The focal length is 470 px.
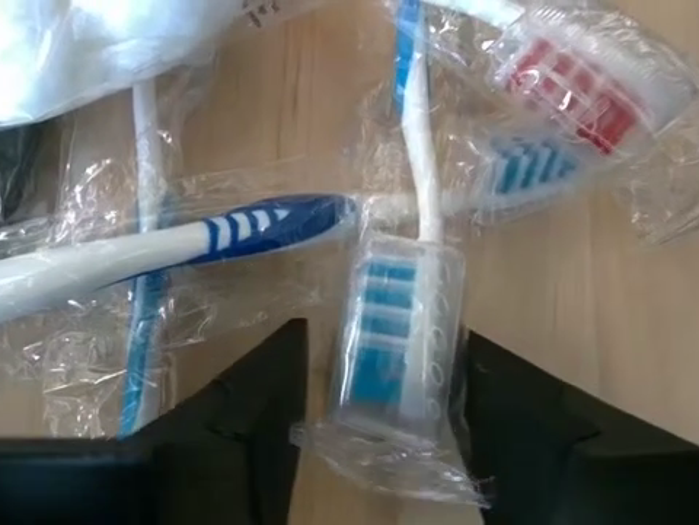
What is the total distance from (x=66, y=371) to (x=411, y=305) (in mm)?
73

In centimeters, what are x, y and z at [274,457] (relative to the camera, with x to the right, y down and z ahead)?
(-1.2, 3.0, 7.3)

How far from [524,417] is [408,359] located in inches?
1.11

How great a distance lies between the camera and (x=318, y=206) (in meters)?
0.106

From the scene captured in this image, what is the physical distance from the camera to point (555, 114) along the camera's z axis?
0.113 m

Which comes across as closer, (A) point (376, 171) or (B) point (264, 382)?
(B) point (264, 382)

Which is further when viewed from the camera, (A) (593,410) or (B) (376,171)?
(B) (376,171)

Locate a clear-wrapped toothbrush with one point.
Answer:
[392,315]

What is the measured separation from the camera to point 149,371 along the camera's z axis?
0.326 ft

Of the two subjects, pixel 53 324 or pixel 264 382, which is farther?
pixel 53 324

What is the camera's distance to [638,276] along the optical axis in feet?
0.408

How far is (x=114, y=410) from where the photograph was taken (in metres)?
0.097

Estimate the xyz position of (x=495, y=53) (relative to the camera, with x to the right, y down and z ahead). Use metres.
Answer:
(0.035, -0.050, 0.114)

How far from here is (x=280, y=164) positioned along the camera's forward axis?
0.115m

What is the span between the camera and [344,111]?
12.0 centimetres

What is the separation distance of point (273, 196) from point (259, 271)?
1.9 centimetres

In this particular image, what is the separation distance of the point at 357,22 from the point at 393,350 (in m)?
0.089

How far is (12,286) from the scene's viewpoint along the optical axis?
3.42 inches
